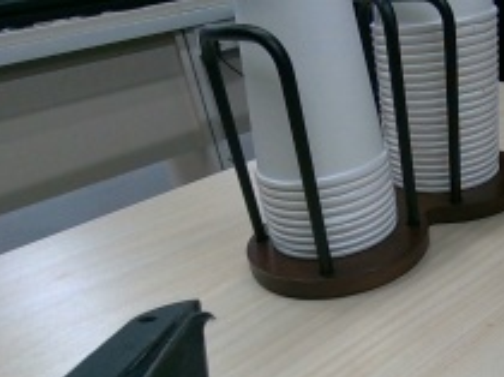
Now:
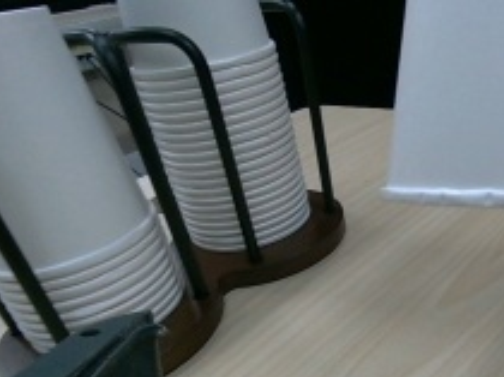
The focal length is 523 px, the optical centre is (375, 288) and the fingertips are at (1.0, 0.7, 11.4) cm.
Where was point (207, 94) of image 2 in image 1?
[448, 47]
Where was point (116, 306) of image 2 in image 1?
[352, 221]
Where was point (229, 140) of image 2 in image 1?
[457, 89]
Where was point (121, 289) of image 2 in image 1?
[361, 207]
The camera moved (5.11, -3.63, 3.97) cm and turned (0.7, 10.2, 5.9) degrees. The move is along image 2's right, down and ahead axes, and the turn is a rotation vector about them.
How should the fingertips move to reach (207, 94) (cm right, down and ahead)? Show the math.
Same point in image 1: (448, 47)
Lens distortion: small
Corrected for the turn = (448, 47) rotated by (-0.7, -10.2, -5.9) degrees = (330, 54)
Parallax in x = 330 - 207 = 123 px
Pixels from centre = 330 - 375 = -45 px
Depth = (focal length * move right - pixels from centre * move ahead) / parallax = (523 * 5.11 - (-45) * 3.97) / 123 = (2672.53 - (-178.65)) / 123 = 2851.18 / 123 = 23.2 cm
Right of the camera = (x - centre x) * depth / focal length = (207 - 375) * 23.2 / 523 = -7.5 cm
Down from the camera = (y - centre y) * depth / focal length = (94 - 288) * 23.2 / 523 = -8.6 cm
From the fingertips = (right, down, depth) - fingertips = (-7.5, -8.6, 23.2) - (1.0, 0.7, 11.4) = (-8.5, -9.3, 11.8) cm
Between the fingers? no
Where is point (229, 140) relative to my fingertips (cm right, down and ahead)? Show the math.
Same point in image 1: (457, 89)
Lens distortion: small
Corrected for the turn = (457, 89) rotated by (-0.7, -10.2, -5.9) degrees = (343, 95)
Parallax in x = 343 - 229 = 114 px
Pixels from centre = 343 - 375 = -32 px
Depth = (focal length * move right - pixels from centre * move ahead) / parallax = (523 * 5.11 - (-32) * 3.97) / 114 = (2672.53 - (-127.04)) / 114 = 2799.57 / 114 = 24.6 cm
Right of the camera = (x - centre x) * depth / focal length = (229 - 375) * 24.6 / 523 = -6.9 cm
Down from the camera = (y - centre y) * depth / focal length = (140 - 288) * 24.6 / 523 = -7.0 cm
From the fingertips = (right, down, depth) - fingertips = (-6.9, -7.0, 24.6) - (1.0, 0.7, 11.4) = (-7.9, -7.7, 13.2) cm
Between the fingers? no
